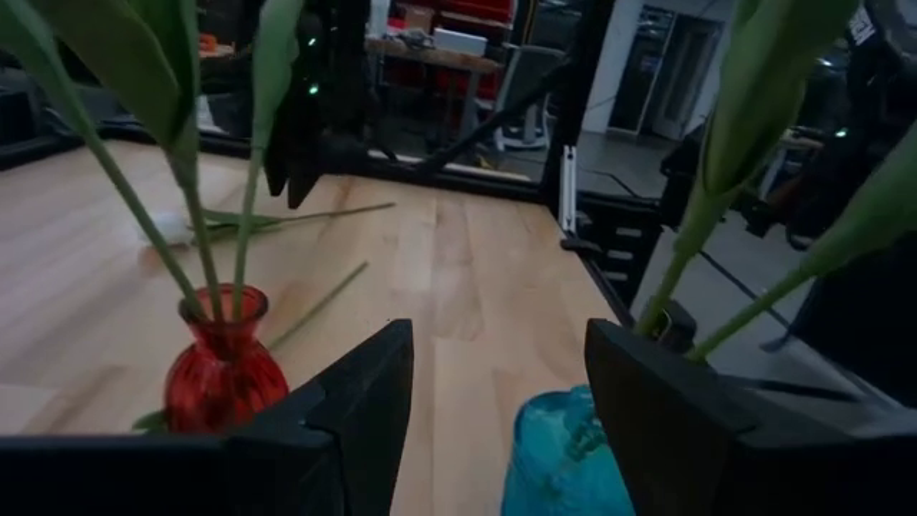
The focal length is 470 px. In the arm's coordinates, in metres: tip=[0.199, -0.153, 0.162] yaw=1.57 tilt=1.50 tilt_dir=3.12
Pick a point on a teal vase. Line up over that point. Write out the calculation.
Teal vase: pixel (559, 459)
Spot straight below the gripper: below the image
Error right in the image ≈ 0.055 m
Error up in the image ≈ 0.056 m
Image right, in the arm's axes = (cos(yaw), sin(yaw)) = (cos(1.57), sin(1.57)) = (0.001, 1.000)
Image up, in the arm's axes = (-sin(yaw), cos(yaw)) = (-1.000, 0.001)
Move = error right * image right + error up * image up = 0.055 * (0.001, 1.000) + 0.056 * (-1.000, 0.001) = (-0.056, 0.055) m
Goal = tip + move = (0.199, -0.153) + (-0.056, 0.055) = (0.143, -0.098) m
Length of the move = sqrt((-0.056)^2 + 0.055^2) = 0.078 m
Lined up to begin with (within 0.02 m)? 0.078 >= 0.02, so no
